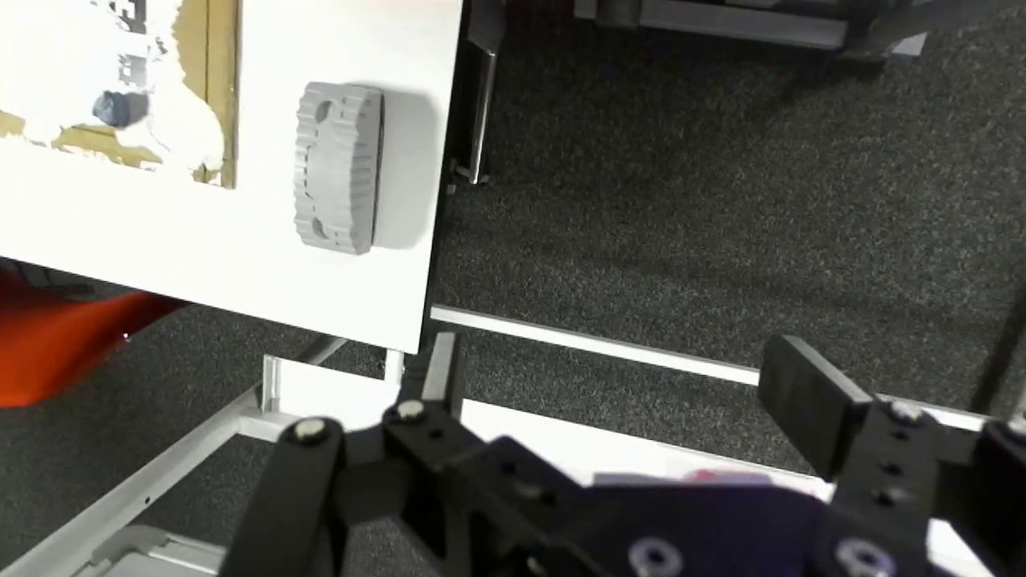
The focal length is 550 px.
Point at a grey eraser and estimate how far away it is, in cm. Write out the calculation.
Position in the image: (336, 168)
Edge pixels: (329, 249), (343, 84)
Span in pixels = sqrt((343 - 329)**2 + (249 - 84)**2) = 166 px
Actual span ~ 13.2 cm
Depth = focal length * actual span / span in pixels = 550 * 13.2 / 166 = 43.7 cm
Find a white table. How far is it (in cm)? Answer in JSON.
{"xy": [241, 240], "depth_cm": 52.7}
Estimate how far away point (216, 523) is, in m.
1.643
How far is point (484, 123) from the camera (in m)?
1.055
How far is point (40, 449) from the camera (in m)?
1.691
